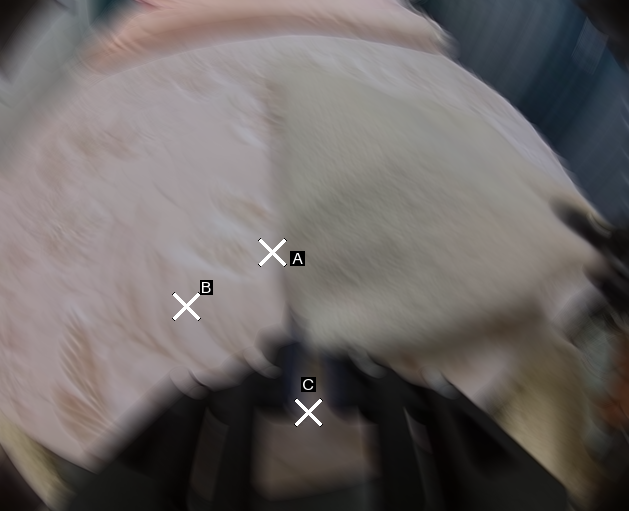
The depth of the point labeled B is 13.1 centimetres.
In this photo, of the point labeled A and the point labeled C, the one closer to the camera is the point labeled C.
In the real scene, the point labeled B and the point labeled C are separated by 9.6 centimetres, point to point.
